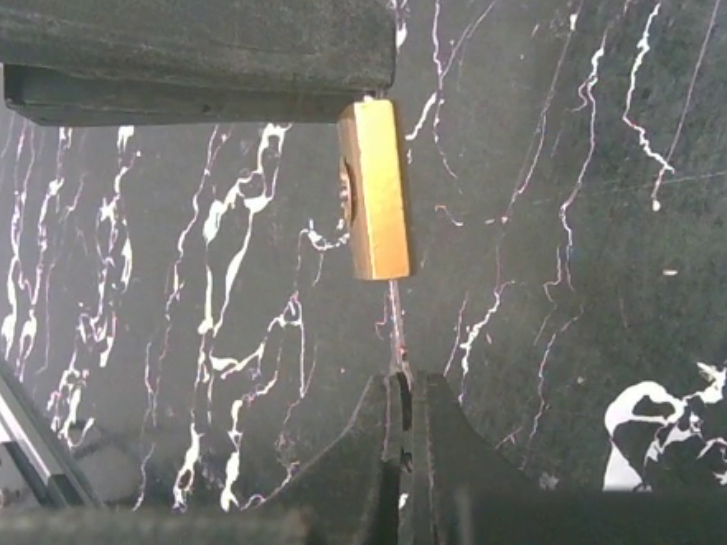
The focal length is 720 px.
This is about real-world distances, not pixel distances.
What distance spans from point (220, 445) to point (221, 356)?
0.040 meters

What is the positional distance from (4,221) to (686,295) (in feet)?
1.674

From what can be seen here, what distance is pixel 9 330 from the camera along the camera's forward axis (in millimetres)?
535

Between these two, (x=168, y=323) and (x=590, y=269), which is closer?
(x=590, y=269)

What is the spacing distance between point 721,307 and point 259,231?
0.636ft

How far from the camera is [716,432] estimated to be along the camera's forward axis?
0.164m

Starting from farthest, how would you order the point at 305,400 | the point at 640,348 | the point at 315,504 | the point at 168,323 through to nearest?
the point at 168,323, the point at 305,400, the point at 640,348, the point at 315,504

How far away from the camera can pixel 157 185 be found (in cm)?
37.3

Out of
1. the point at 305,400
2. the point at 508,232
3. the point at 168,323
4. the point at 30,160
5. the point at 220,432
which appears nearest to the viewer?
the point at 508,232

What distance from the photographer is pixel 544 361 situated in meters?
0.201

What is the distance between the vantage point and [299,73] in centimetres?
11.9

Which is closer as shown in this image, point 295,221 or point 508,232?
point 508,232

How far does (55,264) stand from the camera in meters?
0.471

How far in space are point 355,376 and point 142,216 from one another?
0.592 feet

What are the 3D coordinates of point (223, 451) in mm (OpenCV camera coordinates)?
(-62, 80, 322)

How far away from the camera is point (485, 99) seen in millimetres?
220

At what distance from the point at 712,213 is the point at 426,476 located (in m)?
0.118

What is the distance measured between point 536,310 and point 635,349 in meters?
0.032

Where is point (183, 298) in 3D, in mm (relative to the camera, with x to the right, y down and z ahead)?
(-86, 13, 352)

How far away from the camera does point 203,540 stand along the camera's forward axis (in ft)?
0.109

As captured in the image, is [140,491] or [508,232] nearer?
[508,232]

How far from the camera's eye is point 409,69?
245 millimetres

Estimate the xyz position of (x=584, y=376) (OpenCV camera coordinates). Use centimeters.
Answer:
(6.1, 2.9, 19.1)
